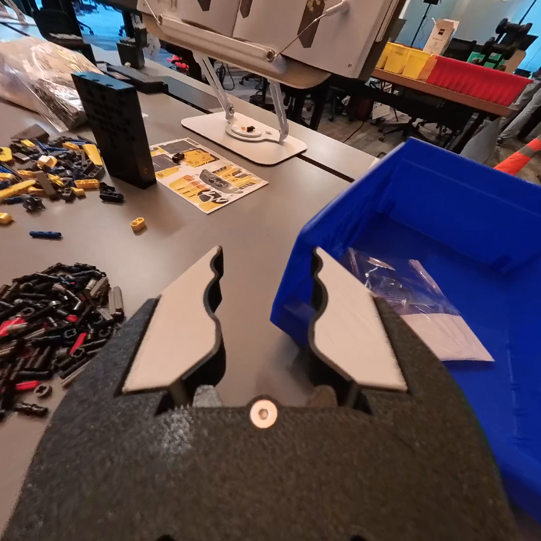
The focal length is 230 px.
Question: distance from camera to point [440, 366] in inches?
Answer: 2.6

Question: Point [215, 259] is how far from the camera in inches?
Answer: 4.7

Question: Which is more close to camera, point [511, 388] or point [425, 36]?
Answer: point [511, 388]

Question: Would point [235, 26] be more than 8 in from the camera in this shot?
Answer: yes

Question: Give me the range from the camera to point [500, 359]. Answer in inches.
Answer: 8.4

